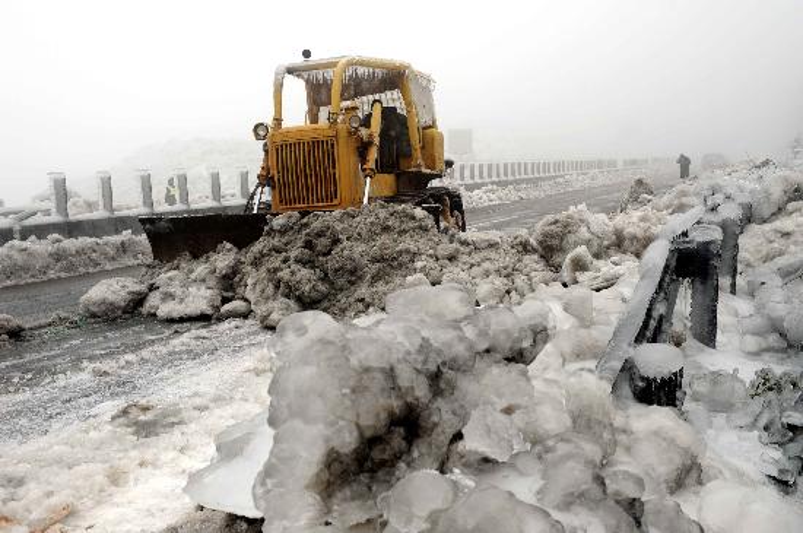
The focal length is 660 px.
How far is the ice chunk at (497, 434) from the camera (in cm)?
173.0
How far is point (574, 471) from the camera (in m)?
1.519
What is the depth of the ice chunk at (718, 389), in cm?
225.4
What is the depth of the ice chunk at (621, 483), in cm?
154.9
